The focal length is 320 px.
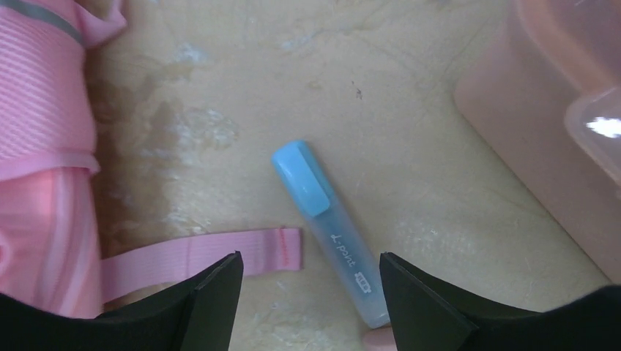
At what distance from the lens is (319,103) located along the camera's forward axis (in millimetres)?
198

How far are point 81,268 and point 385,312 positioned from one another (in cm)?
16.3

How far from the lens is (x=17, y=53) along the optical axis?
0.149 meters

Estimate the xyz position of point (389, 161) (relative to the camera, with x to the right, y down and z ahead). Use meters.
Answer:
(0.045, -0.011, 0.194)

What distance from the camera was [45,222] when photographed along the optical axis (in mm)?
150

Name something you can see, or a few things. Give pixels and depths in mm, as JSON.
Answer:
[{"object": "blue cap", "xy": [302, 178], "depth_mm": 182}, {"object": "flat pink strap", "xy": [212, 249], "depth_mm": 190}]

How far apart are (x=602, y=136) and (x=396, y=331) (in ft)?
0.297

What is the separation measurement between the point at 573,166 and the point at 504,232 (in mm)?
77

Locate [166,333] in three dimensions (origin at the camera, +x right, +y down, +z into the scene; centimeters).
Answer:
(-3.3, 3.4, 6.9)

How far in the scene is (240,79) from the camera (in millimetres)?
203

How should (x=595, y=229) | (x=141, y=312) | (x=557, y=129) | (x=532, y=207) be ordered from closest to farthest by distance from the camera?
1. (x=141, y=312)
2. (x=557, y=129)
3. (x=595, y=229)
4. (x=532, y=207)

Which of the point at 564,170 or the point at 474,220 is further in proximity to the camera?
the point at 474,220

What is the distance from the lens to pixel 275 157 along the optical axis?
0.187 meters

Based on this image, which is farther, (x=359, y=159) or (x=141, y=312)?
(x=359, y=159)

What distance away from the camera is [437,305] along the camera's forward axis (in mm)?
79

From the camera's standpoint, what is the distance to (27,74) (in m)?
0.149

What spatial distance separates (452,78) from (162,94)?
0.184m

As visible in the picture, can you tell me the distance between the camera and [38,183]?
148 mm
